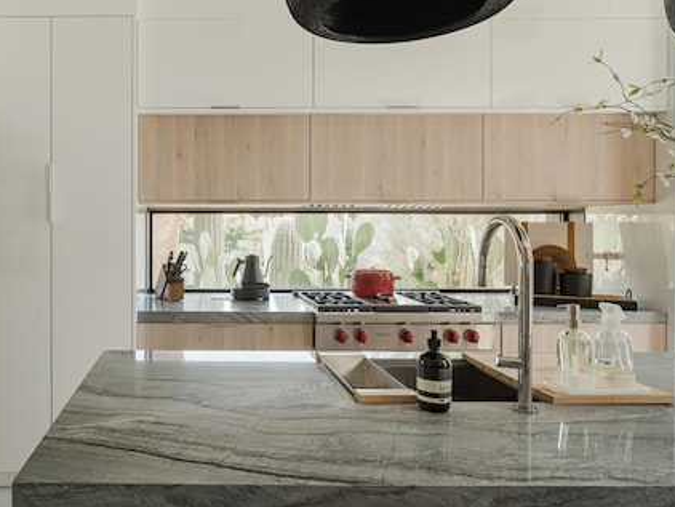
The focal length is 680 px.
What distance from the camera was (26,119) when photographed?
3.22 meters

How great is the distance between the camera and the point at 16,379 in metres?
3.25

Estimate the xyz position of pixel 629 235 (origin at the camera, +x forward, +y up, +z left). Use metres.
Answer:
(3.85, 0.10, -1.59)

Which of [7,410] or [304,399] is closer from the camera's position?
[304,399]

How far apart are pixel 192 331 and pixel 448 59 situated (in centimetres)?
189

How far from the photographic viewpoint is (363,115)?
3.53m

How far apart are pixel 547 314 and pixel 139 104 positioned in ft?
7.58

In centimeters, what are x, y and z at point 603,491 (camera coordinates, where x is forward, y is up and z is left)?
(111, -37, -41)

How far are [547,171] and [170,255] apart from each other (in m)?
2.14

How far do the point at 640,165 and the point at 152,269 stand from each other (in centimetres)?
276

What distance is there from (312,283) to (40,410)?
1691 mm

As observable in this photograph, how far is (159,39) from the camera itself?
334 cm

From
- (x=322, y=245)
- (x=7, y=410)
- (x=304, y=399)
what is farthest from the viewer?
(x=322, y=245)

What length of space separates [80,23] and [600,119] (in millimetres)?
2677

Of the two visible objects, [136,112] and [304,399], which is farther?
[136,112]

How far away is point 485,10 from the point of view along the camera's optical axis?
3.61ft

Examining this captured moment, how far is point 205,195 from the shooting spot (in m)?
3.43

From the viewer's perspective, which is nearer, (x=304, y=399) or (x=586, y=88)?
(x=304, y=399)

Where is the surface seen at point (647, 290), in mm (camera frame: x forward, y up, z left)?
(3725, -190, -1617)

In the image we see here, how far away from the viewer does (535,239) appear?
4027 millimetres

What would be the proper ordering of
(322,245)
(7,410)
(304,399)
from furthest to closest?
(322,245) → (7,410) → (304,399)

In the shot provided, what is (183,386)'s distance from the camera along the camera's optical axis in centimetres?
168

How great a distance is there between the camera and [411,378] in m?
1.99
